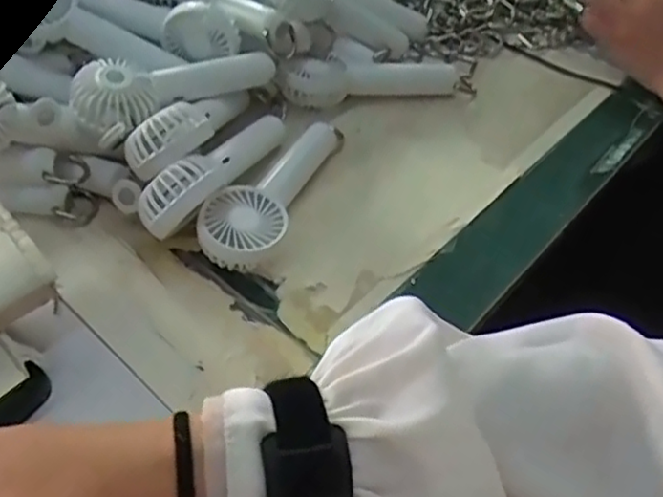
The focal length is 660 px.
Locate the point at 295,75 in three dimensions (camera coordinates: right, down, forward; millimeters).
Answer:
(-28, -133, 508)

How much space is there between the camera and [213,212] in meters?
0.42

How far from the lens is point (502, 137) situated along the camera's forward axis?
20.49 inches

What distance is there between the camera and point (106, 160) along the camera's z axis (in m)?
0.46

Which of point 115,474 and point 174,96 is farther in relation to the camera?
point 174,96

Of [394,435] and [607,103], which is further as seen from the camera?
[607,103]

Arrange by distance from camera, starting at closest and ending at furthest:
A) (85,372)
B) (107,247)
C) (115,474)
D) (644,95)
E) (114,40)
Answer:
(115,474)
(85,372)
(107,247)
(114,40)
(644,95)

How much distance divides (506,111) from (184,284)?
302mm

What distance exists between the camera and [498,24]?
0.63 m

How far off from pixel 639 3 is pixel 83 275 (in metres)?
0.49

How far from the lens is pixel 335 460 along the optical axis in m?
0.26

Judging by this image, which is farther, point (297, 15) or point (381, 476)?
point (297, 15)

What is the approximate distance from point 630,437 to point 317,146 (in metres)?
0.30

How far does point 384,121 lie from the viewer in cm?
54.0

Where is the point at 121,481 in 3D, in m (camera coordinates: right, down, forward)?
(-0.081, 0.090, 0.254)

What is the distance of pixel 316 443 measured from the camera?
0.26 m

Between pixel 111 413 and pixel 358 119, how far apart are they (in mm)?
297

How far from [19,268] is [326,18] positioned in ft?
0.98

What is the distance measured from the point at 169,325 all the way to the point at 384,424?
0.18 m

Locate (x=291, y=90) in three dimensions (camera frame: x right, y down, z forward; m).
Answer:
(-0.031, -0.124, 0.513)

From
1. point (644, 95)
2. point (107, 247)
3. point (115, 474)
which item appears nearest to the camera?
point (115, 474)

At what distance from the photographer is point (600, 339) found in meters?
0.29

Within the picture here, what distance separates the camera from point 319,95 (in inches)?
20.76
